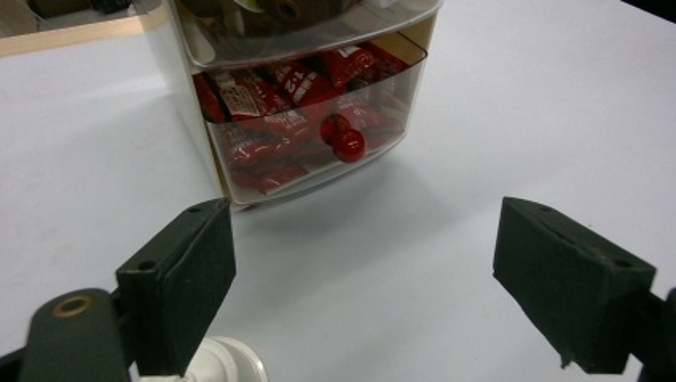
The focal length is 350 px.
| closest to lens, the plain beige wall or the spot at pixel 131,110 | no plain beige wall visible |
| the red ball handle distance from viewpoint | 17 centimeters |
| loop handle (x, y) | no loop handle in view |
